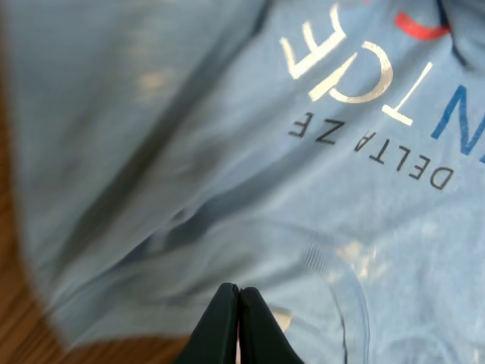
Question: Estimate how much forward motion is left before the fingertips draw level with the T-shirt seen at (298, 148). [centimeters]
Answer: 10.1 centimeters

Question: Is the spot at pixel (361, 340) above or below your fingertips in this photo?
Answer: Below

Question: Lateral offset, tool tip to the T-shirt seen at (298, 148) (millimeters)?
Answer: Right 32 millimeters

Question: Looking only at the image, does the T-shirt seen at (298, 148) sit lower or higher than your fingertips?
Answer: Higher

